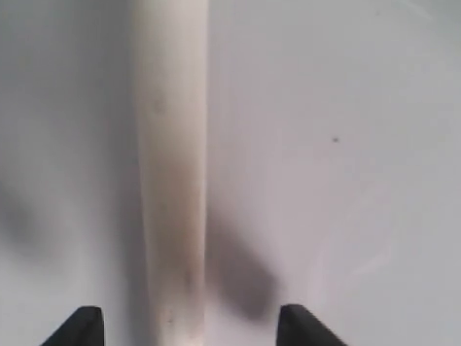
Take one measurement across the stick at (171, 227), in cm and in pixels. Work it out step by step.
Real size ≈ 1.5 cm
Endpoints: (144, 227), (205, 227)
Apparent size = 205 − 144 = 61 px
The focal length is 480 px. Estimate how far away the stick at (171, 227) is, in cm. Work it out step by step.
Distance from the camera = focal length × real size ÷ apparent size = 480 × 1.5 ÷ 61 = 11.8 cm
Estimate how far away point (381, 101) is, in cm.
9.7
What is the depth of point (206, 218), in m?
0.118
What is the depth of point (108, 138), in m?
0.114
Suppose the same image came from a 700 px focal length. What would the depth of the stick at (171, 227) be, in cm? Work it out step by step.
Distance from the camera = focal length × real size ÷ apparent size = 700 × 1.5 ÷ 61 = 17.2 cm
